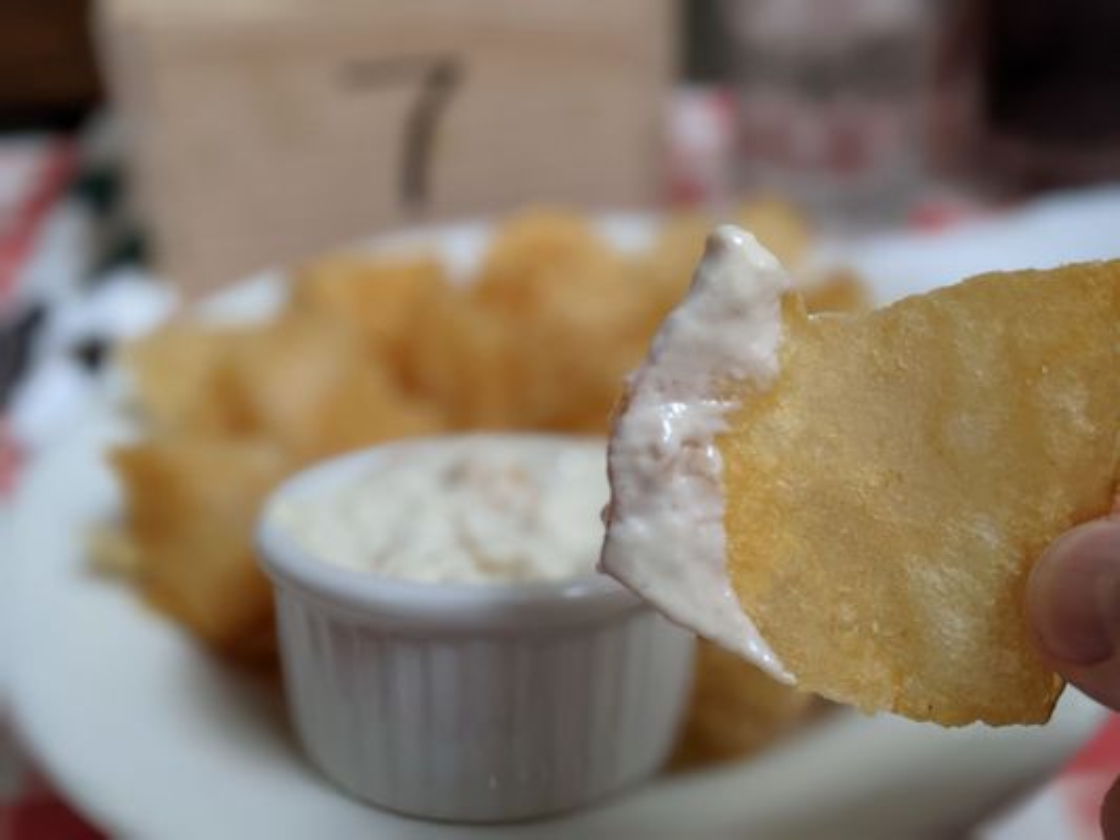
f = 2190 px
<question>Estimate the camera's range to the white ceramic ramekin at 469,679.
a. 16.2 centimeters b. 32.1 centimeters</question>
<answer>b</answer>
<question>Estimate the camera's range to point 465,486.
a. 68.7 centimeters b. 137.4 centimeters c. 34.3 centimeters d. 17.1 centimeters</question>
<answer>c</answer>
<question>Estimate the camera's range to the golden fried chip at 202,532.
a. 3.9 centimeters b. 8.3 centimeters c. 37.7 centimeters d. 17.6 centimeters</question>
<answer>c</answer>
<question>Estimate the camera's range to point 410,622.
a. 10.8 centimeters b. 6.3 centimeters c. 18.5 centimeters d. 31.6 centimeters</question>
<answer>d</answer>
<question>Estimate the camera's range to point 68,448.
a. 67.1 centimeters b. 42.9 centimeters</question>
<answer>b</answer>
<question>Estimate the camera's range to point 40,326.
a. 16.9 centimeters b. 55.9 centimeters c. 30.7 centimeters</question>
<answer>b</answer>
